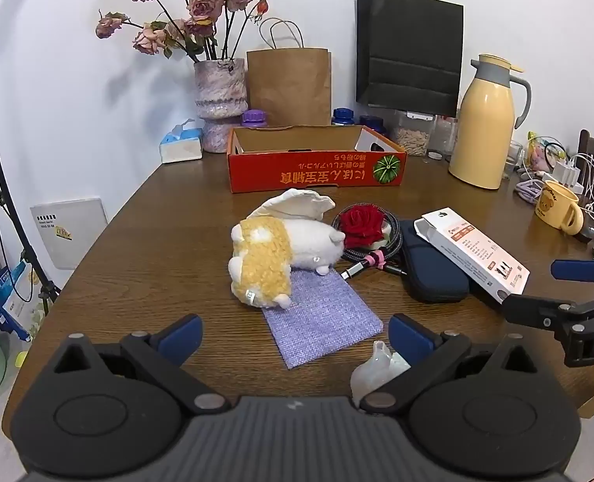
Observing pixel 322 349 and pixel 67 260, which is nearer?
pixel 322 349

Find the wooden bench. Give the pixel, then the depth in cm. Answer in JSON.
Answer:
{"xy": [149, 226], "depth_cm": 40.5}

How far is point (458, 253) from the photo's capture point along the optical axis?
0.961ft

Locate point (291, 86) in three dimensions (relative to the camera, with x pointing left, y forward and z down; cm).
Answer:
(1.2, 63.8, -37.6)

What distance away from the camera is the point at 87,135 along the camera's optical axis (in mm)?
716

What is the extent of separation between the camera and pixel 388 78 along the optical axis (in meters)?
0.596

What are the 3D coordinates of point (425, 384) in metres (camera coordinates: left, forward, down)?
(-0.033, 0.062, 0.036)

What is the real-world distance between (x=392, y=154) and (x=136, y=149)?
0.734 metres

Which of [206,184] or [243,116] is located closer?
[206,184]

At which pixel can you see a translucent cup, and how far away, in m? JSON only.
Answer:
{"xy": [372, 370], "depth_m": 0.165}

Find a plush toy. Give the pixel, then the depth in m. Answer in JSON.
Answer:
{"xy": [275, 253], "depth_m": 0.267}

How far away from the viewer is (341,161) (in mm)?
488

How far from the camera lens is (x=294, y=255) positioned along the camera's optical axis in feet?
0.965

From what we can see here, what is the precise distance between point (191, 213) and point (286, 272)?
243 mm

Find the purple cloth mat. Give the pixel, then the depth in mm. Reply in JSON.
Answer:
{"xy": [318, 316], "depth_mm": 267}

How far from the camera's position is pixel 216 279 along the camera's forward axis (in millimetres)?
313

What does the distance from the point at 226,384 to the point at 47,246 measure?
49.67 inches

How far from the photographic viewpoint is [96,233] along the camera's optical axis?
3.004ft

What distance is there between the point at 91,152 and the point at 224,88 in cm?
53.6

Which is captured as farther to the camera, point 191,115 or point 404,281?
point 191,115

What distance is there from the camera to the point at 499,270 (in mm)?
273
